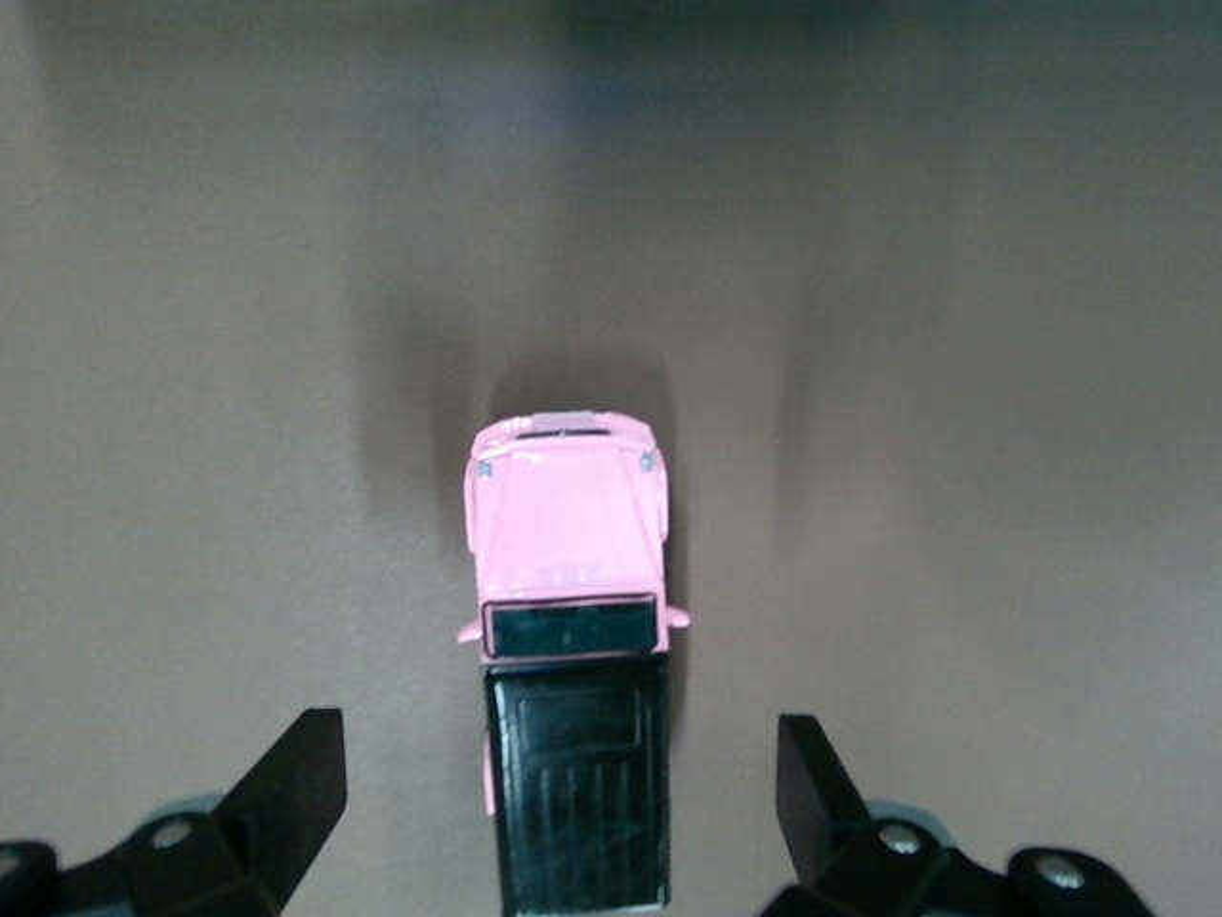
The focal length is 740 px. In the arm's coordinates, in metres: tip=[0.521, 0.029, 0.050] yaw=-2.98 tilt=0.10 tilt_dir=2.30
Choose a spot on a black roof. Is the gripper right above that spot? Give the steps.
Black roof: at (577, 791)
Going straight down, the gripper lands at: (567, 730)
Error right in the image ≈ 0.002 m
Error up in the image ≈ -0.014 m
Image right, in the arm's axes = (cos(yaw), sin(yaw)) = (cos(-2.98), sin(-2.98)) = (-0.987, -0.161)
Image up, in the arm's axes = (-sin(yaw), cos(yaw)) = (0.161, -0.987)
Move = error right × image right + error up × image up = 0.002 × (-0.987, -0.161) + (-0.014) × (0.161, -0.987) = (-0.004, 0.013) m
New position = tip + move = (0.521, 0.029) + (-0.004, 0.013) = (0.517, 0.042) m
Length of the move = √((-0.004)² + 0.013²) = 0.014 m
Lined up (within 0.02 m)? 0.014 < 0.02, so yes
